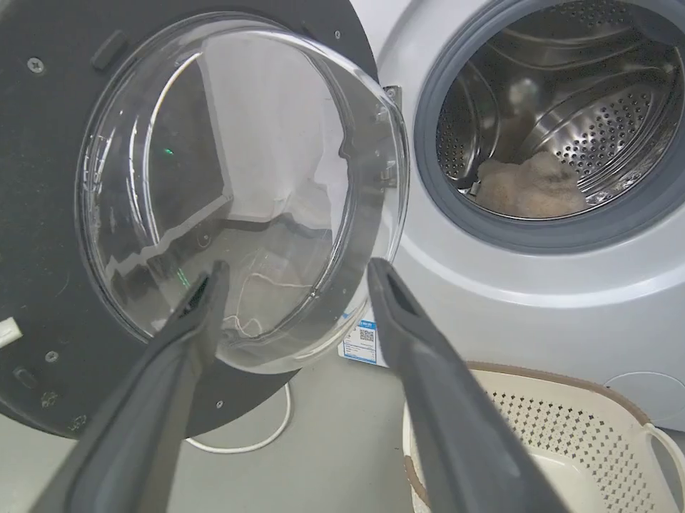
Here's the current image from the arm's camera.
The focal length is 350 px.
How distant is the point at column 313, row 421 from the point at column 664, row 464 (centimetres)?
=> Approximately 49.7 cm.
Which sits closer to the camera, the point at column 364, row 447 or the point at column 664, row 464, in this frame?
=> The point at column 664, row 464.
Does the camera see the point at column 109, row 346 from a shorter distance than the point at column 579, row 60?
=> Yes.
